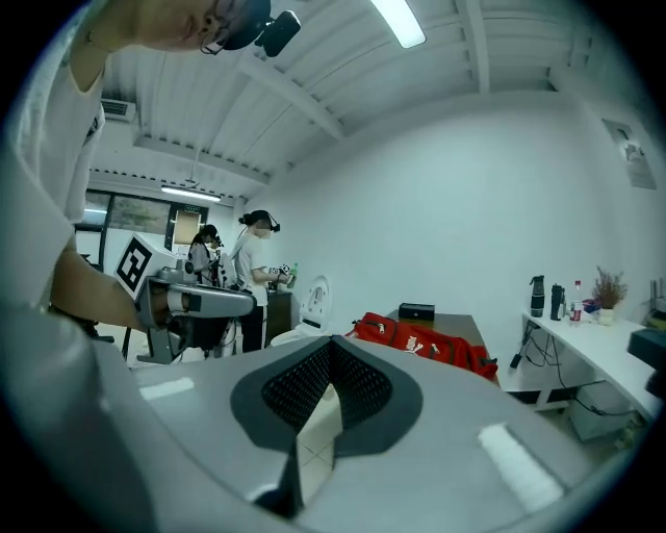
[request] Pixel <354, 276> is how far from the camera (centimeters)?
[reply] about 149.3 cm
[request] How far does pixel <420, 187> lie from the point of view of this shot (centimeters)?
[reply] about 112.7 cm
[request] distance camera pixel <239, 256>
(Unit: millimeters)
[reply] about 1121 mm
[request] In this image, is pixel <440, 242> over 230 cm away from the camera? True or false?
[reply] false
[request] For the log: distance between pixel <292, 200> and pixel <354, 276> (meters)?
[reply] about 1.568 m
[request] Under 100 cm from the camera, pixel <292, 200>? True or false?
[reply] false
